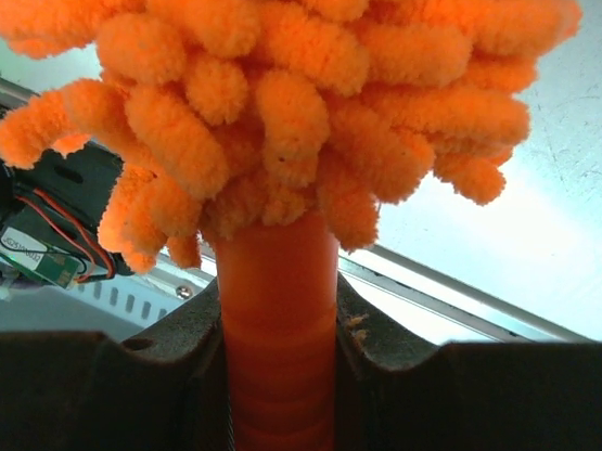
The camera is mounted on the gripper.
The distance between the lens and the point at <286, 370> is 8.4 centimetres.
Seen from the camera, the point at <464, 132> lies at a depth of 6.6 centimetres.
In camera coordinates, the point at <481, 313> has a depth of 22.8 centimetres.
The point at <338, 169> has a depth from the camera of 6.6 centimetres.
